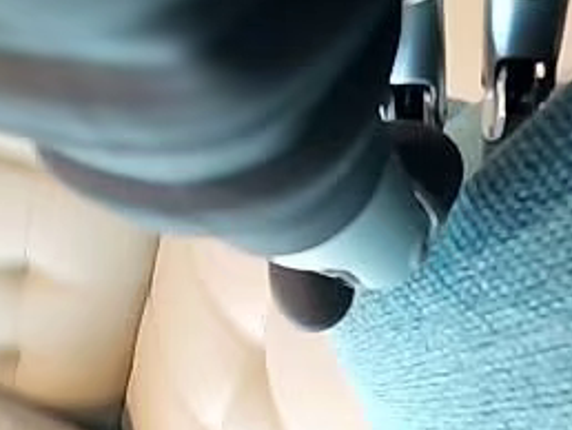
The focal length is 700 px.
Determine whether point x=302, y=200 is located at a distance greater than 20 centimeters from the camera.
No.

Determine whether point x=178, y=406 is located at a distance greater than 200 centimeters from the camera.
No.

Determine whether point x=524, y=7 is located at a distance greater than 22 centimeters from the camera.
No.

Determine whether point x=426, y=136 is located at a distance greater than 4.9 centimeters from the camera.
Yes.

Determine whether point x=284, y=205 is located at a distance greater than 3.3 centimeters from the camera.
Yes.

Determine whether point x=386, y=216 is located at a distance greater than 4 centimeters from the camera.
Yes.

